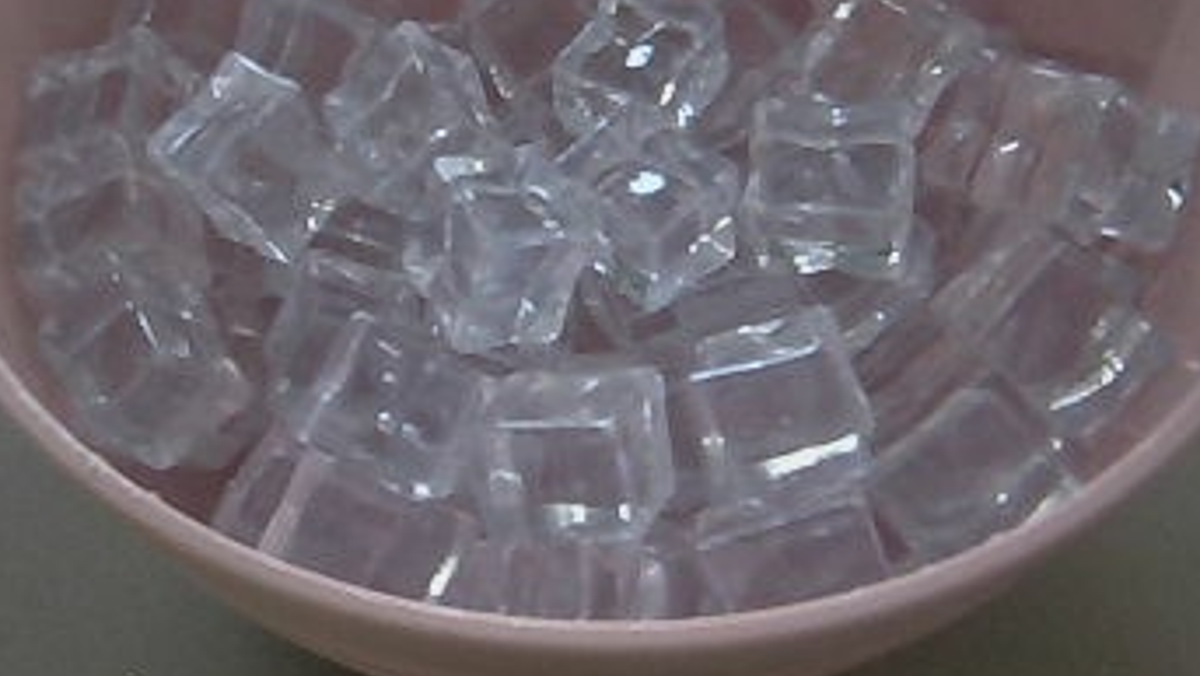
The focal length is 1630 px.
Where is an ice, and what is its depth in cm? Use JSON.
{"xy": [575, 446], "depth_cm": 22.7}
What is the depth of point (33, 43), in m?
0.259
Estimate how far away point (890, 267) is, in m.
0.250
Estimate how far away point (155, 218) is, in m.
0.252
